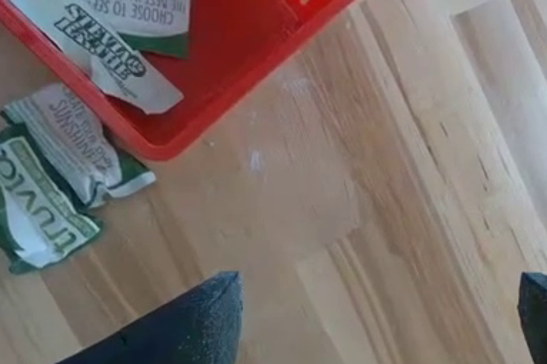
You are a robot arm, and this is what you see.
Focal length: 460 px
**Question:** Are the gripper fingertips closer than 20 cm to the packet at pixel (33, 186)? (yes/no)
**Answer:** Yes

